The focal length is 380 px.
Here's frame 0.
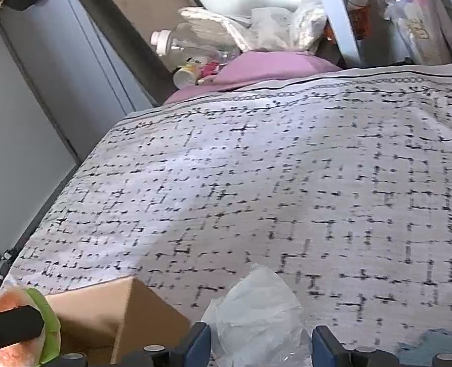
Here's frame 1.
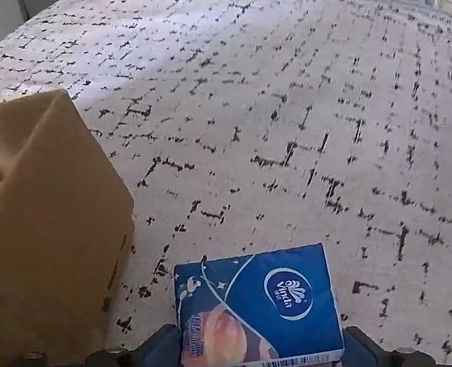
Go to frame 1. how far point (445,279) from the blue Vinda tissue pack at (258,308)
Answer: 12.0 cm
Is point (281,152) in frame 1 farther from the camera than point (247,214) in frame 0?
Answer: Nope
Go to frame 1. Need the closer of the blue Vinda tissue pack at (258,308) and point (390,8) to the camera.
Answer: The blue Vinda tissue pack at (258,308)
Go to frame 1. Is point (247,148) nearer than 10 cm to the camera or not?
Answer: Nope
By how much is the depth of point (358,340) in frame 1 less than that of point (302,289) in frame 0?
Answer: 21.6 cm
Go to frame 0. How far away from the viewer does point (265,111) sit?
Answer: 62.0 cm
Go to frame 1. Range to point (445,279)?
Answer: 17.8 cm
